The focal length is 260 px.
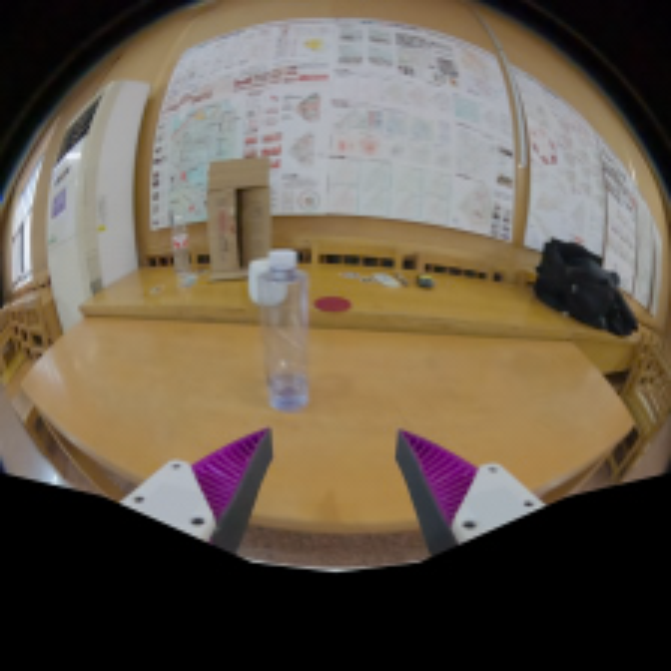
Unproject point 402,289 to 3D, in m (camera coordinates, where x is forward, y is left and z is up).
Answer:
(0.776, -0.204, 0.139)

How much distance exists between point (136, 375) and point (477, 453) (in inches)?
24.49

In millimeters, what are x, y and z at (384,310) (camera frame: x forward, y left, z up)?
(623, -118, 59)

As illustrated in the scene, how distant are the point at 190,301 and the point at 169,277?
33.5 centimetres

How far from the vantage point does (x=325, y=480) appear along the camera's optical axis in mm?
278

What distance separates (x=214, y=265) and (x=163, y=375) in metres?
0.533

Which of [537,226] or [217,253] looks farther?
[537,226]

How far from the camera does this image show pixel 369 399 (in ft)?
1.367

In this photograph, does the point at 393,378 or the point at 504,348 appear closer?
the point at 393,378

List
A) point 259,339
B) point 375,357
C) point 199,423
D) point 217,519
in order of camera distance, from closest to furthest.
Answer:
1. point 217,519
2. point 199,423
3. point 375,357
4. point 259,339

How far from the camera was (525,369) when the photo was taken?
1.626 ft

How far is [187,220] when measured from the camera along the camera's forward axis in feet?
3.074

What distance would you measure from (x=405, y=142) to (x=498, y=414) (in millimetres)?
969

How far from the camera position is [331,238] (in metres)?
0.988

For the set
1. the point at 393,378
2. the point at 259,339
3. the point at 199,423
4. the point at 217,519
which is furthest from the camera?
the point at 259,339

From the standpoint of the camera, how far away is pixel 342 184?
2.880 ft

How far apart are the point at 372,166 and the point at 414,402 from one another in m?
0.865

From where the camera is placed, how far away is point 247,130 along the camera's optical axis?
76.1 cm

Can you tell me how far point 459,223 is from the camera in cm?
92.5

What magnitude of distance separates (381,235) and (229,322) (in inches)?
26.89

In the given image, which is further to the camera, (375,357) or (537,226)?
(537,226)

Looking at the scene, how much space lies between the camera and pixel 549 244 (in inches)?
28.56

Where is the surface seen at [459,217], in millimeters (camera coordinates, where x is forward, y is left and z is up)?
(911, -508, 482)
